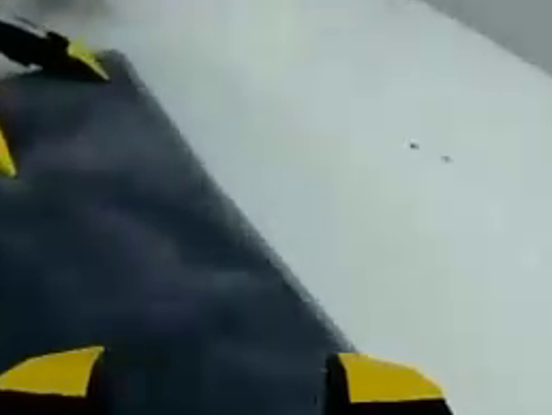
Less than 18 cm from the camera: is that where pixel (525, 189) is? nope
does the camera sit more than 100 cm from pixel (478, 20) yep
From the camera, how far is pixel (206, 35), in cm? 50.7 cm
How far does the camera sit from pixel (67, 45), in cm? 34.3 cm
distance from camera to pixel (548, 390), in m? 0.232 m
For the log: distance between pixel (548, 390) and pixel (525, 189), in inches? 9.1 in
